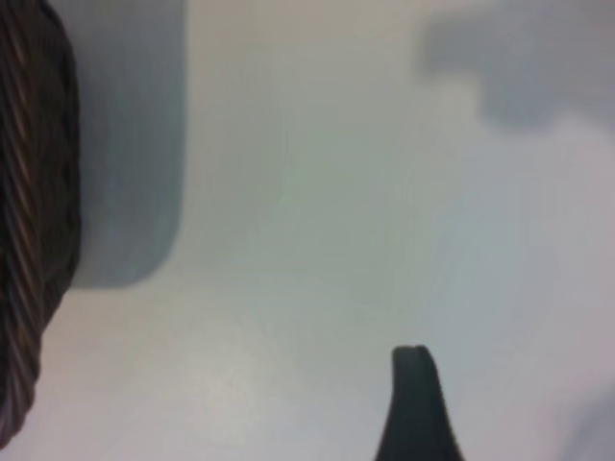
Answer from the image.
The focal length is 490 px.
Estimate the camera's range to the spot at pixel (x=529, y=439). Roughly is fine. Say it as you would aloud. two hundred seventy millimetres
